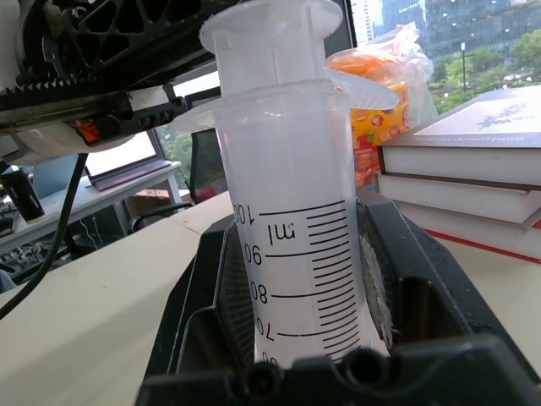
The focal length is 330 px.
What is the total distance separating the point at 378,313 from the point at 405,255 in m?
0.020

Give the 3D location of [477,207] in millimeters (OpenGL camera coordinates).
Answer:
(180, -5, -288)

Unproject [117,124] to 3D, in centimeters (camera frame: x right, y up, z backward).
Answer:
(-5.3, 2.7, -11.7)

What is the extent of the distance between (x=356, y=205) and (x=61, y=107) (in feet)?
0.305

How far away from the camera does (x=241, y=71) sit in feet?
0.250

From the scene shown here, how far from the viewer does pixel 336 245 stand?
0.262 ft

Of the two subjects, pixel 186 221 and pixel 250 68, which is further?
pixel 186 221

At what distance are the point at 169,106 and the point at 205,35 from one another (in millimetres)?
61

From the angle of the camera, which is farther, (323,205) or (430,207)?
(430,207)

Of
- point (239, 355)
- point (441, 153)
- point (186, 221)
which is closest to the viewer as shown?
point (239, 355)

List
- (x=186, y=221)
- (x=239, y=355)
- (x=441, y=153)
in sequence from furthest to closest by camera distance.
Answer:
(x=186, y=221) → (x=441, y=153) → (x=239, y=355)

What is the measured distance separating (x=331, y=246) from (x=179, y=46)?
62 mm

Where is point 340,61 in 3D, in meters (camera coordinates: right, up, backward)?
(0.091, 0.179, -0.423)

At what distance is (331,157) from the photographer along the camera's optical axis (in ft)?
0.254

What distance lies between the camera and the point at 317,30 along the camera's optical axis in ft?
0.252

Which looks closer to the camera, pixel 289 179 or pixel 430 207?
pixel 289 179

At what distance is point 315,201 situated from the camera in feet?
0.252

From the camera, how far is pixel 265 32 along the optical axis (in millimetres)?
73

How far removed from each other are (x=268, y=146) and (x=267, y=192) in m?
0.010

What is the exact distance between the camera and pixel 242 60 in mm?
75

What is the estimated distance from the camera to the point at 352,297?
8.5 cm

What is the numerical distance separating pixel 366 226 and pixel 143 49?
0.229 ft

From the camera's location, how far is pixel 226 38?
2.93 inches
